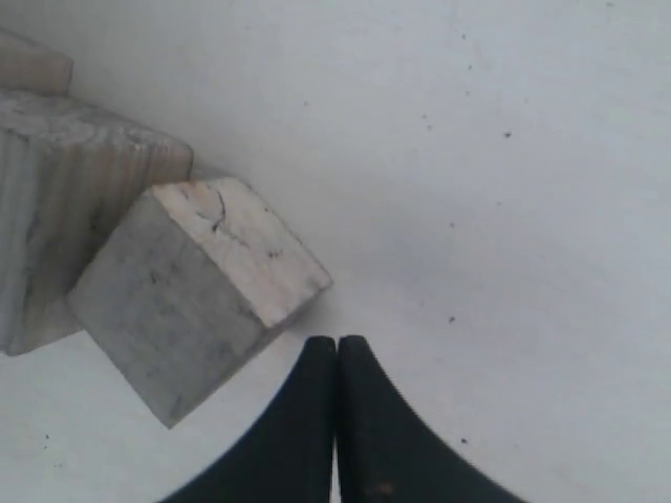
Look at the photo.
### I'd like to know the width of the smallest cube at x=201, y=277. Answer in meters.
around 0.052 m

